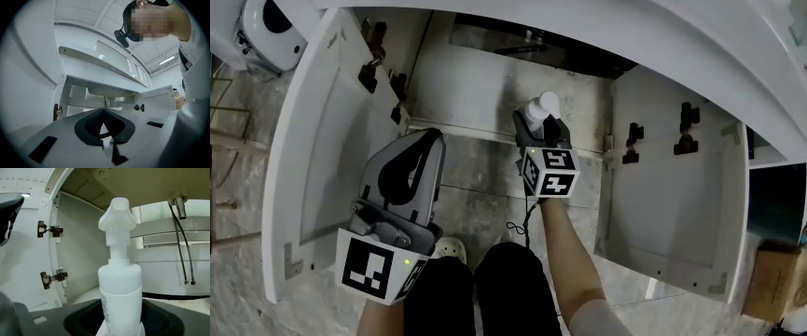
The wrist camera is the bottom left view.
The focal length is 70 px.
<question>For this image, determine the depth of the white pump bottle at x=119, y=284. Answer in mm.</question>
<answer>Roughly 57 mm.</answer>
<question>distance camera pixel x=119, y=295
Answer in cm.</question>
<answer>Looks like 5.6 cm.</answer>
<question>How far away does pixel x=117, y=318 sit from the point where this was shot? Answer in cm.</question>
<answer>It's roughly 5.6 cm from the lens.</answer>
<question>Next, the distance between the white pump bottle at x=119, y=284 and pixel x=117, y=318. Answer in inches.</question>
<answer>Roughly 1.6 in.</answer>
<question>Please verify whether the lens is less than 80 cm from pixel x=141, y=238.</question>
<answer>Yes.</answer>
